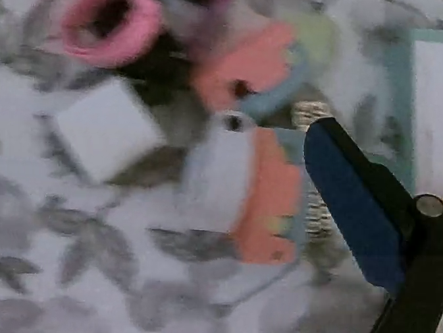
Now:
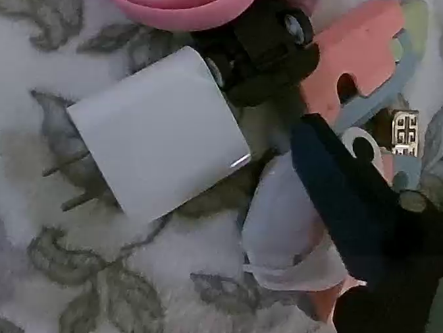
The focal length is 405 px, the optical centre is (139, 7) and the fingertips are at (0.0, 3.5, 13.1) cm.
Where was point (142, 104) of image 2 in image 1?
[87, 111]
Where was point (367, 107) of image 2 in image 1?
[269, 101]
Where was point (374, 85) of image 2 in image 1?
[269, 85]
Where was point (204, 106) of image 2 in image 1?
[123, 112]
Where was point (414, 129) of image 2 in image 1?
[321, 114]
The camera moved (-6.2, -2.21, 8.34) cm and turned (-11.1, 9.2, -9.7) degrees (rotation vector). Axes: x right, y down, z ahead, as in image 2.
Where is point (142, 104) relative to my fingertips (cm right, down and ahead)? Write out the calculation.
Match in image 1: (87, 111)
Lens distortion: small
Corrected for the turn = (87, 111) rotated by (11.1, -9.2, 9.7) degrees = (11, 17)
Disparity in x = 11 − 142 = -131 px
Pixels from centre = 11 − 139 = -128 px
Depth = (focal length × move right − pixels from centre × move ahead) / disparity = (405 × (-6.2) − (-128) × 8.34) / (-131) = (-2511 − (-1067.52)) / (-131) = -1443.48 / (-131) = 11.0 cm
Right of the camera = (x − centre x) × depth / focal length = (142 − 139) × 11.0 / 405 = 0.1 cm
Down from the camera = (y − centre y) × depth / focal length = (104 − 7) × 11.0 / 405 = 2.6 cm
Offset = (right, down, depth) − fingertips = (0.1, 2.6, 11.0) − (0.0, 3.5, 13.1) = (0.1, -0.9, -2.1) cm
Would closing now pinch that exact spot? maybe
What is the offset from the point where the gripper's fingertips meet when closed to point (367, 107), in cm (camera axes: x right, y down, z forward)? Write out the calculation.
Match in image 1: (269, 101)
Lens distortion: too large to triangulate
Estimated depth ≈ 13.7 cm
Right of the camera ≈ 8.9 cm
Down from the camera ≈ 3.9 cm
Offset = (right, down, depth) − fingertips = (8.9, 3.9, 13.7) − (0.0, 3.5, 13.1) = (8.9, 0.4, 0.6) cm
Would closing now pinch that exact spot? no
